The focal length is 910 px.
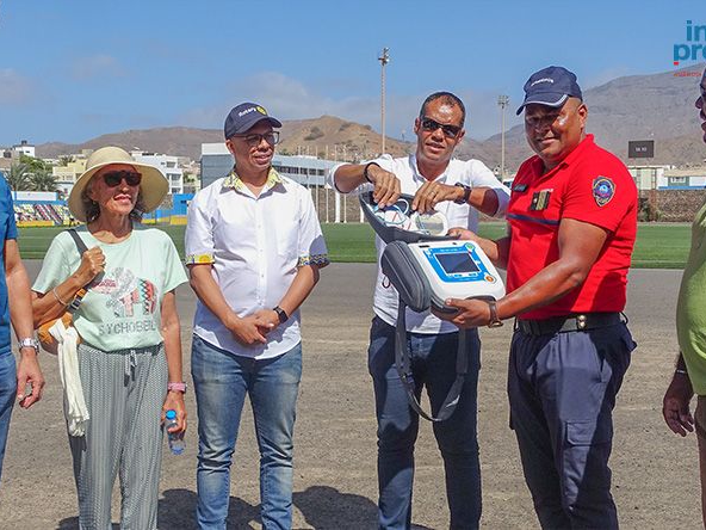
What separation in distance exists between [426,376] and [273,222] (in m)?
1.19

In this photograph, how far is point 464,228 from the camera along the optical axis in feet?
16.5

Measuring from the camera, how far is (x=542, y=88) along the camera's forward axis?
13.4ft

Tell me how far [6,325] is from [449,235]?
6.96 ft

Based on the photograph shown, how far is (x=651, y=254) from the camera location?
27.7 metres

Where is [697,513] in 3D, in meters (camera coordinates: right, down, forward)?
(2.05, 1.48, 5.43)

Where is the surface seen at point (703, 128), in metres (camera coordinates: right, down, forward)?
(1.37, -0.53, 3.57)

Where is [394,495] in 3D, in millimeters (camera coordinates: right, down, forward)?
(225, 1262, 4957)

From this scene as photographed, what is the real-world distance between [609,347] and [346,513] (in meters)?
2.23

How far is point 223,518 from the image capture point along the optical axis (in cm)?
483

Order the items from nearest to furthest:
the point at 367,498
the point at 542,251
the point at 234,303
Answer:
the point at 542,251 < the point at 234,303 < the point at 367,498

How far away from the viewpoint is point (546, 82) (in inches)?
162

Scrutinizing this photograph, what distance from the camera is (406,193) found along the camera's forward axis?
4938 mm

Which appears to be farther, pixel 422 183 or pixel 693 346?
pixel 422 183

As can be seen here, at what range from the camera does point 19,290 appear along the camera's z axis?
173 inches

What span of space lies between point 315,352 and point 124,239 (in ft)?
19.3

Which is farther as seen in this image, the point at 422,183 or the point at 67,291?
the point at 422,183

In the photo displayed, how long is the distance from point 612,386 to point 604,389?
0.07 meters

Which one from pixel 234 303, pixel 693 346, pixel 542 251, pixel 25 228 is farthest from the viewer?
pixel 25 228

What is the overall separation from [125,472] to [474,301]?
2.01 meters

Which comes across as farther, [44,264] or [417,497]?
[417,497]

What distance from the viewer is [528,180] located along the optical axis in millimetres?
4376

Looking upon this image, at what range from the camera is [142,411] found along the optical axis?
4.57 metres
